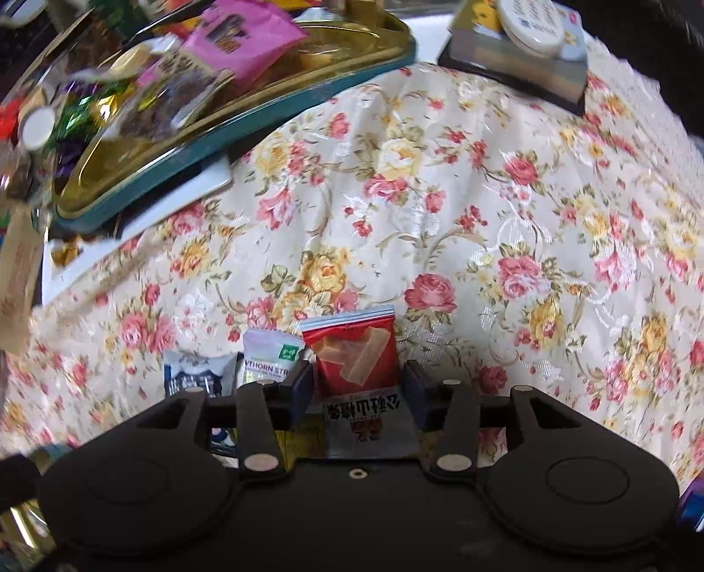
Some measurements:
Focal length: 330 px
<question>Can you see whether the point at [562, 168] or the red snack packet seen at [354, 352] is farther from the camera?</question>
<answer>the point at [562, 168]</answer>
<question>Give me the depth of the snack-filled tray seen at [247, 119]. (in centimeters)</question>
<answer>17.2 centimeters</answer>
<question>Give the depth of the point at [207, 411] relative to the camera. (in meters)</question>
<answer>0.079 meters</answer>
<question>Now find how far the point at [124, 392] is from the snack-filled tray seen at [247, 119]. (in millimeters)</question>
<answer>201 millimeters</answer>
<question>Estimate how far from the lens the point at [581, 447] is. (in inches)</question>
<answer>2.1 inches</answer>
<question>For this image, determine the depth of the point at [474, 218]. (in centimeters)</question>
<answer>17.7 centimeters</answer>
